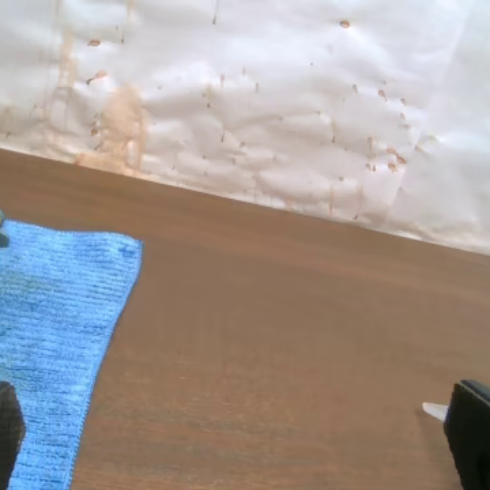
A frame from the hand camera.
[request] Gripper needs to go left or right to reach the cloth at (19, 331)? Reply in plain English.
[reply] I'm going with left.
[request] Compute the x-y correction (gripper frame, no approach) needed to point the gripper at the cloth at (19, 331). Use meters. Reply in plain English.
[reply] Shift 0.158 m to the left and 0.122 m down.
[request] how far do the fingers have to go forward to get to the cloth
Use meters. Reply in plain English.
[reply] Close to 0.175 m.
